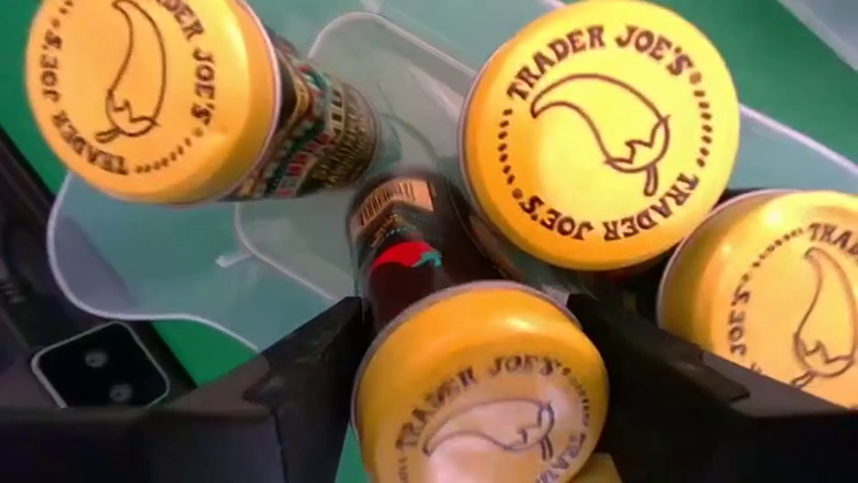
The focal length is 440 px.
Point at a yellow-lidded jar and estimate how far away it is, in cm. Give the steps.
Position in the image: (599, 133)
Opposite edges: (502, 233), (701, 34)
Span in the image = sqrt((701 - 502)^2 + (233 - 34)^2) = 281 px
Physical span ≈ 4.8 cm
Distance from the camera = focal length * physical span / span in the image = 440 * 4.8 / 281 = 7.5 cm
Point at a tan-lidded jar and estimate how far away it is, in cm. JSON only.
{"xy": [189, 114], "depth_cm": 7.9}
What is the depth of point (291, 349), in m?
0.075
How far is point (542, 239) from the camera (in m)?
0.080
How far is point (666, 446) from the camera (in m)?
0.069
